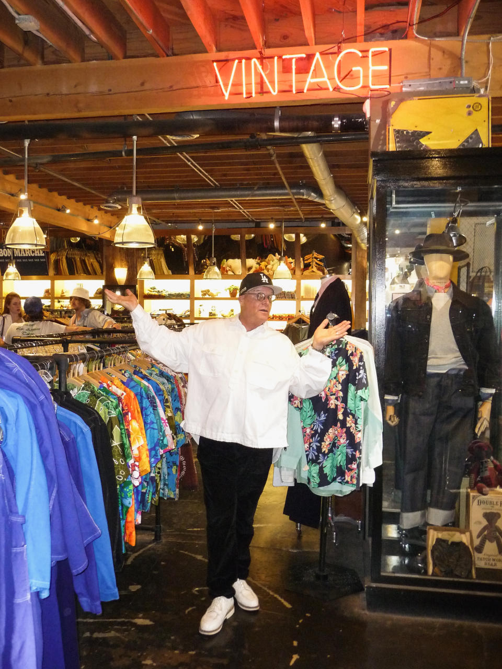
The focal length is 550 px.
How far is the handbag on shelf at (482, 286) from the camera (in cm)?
322.9
